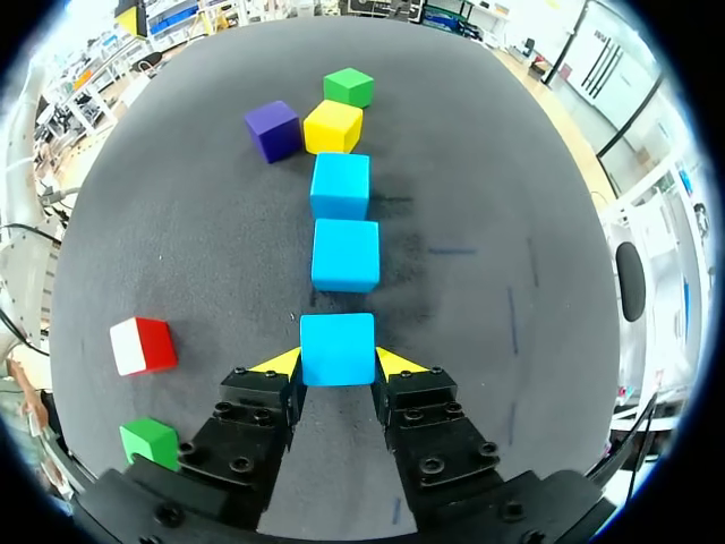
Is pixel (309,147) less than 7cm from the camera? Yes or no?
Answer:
No.
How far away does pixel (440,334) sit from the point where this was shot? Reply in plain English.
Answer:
Its depth is about 12.6cm.
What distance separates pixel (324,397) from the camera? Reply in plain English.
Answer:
Looks like 11.3cm.
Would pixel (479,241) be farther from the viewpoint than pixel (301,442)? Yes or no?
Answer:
Yes.
